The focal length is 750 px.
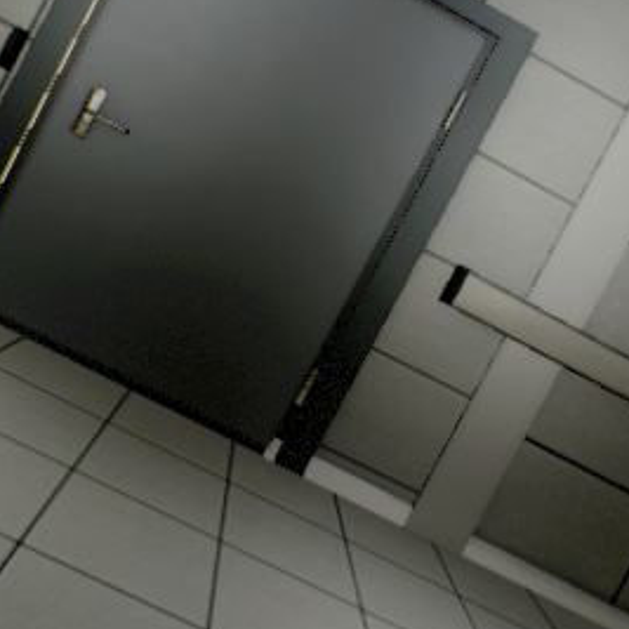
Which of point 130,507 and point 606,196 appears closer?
point 130,507

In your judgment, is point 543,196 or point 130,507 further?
point 543,196

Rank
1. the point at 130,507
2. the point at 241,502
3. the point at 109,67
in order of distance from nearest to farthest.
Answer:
the point at 130,507 < the point at 241,502 < the point at 109,67

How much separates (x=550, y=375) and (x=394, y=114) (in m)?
1.36

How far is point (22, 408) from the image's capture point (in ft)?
8.39

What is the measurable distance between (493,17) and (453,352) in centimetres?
147

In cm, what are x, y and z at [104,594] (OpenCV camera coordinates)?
(-49, 65, 183)

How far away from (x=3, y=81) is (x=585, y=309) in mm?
2705

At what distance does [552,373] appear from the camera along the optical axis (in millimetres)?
3410

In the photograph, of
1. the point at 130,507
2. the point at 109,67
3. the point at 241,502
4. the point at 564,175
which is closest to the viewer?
the point at 130,507

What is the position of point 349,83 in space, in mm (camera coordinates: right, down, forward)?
(153, -1004, 3164)

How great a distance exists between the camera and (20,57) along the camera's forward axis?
3.08 metres

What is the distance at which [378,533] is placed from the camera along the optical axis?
3.21 m

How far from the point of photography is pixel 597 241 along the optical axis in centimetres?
333

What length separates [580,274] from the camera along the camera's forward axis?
335cm

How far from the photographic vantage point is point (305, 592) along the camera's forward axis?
7.79 feet

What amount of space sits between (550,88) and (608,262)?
2.68ft

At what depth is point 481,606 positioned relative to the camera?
304cm

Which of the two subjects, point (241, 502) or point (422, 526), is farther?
point (422, 526)

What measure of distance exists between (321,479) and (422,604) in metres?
0.80

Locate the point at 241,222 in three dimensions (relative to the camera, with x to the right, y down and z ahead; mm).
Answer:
(-314, -410, 3224)

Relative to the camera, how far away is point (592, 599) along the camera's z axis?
3592 mm

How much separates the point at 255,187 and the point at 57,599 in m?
1.92
